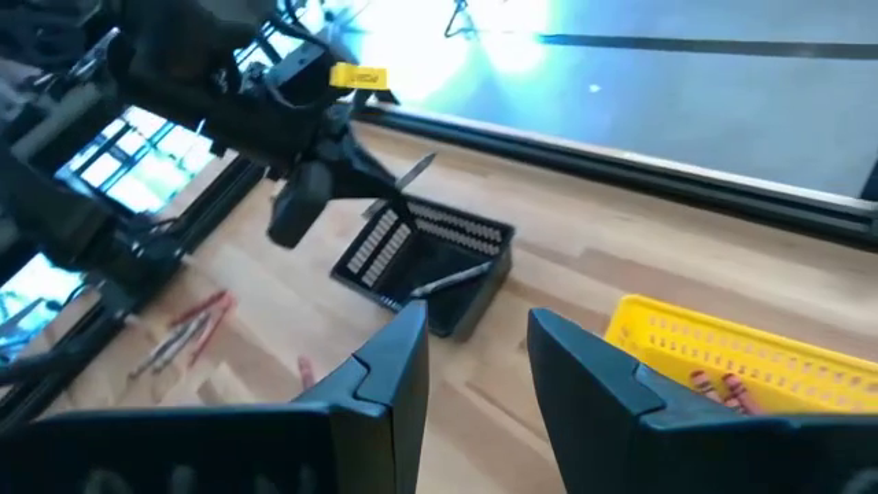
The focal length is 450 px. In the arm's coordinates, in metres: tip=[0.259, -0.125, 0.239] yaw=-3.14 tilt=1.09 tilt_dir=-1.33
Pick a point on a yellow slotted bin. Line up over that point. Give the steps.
Yellow slotted bin: at (742, 349)
Going straight down, the gripper lands: below the image
Gap right in the image ≈ 0.091 m
Gap up in the image ≈ 0.068 m
Image right, in the arm's axes = (cos(yaw), sin(yaw)) = (cos(-3.14), sin(-3.14)) = (-1.000, -0.002)
Image up, in the arm's axes = (-sin(yaw), cos(yaw)) = (0.002, -1.000)
Move = gap right × image right + gap up × image up = 0.091 × (-1.000, -0.002) + 0.068 × (0.002, -1.000) = (-0.091, -0.068) m
New position = tip + move = (0.259, -0.125) + (-0.091, -0.068) = (0.168, -0.193) m
Length of the move = √((-0.091)² + (-0.068)²) = 0.114 m
Lined up before the move (within 0.02 m)? 0.114 ≥ 0.02, so no
